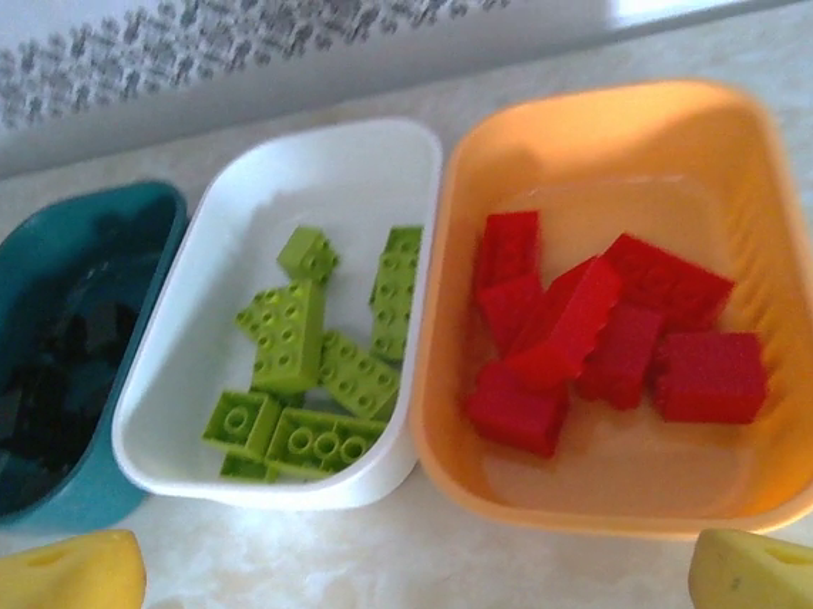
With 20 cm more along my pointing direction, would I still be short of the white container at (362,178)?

Yes.

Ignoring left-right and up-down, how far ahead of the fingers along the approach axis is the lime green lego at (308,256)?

28.3 cm.

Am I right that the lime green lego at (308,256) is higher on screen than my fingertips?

Yes.

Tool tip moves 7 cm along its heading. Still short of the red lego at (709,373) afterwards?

Yes.

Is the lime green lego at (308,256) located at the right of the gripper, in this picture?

No.

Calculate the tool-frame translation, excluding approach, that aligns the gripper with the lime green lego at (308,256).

Left: 6.8 cm, down: 3.2 cm.

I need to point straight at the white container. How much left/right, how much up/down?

Left: 3.5 cm, up: 0.9 cm.

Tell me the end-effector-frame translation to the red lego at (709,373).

Right: 13.1 cm, down: 4.5 cm, forward: 14.8 cm.

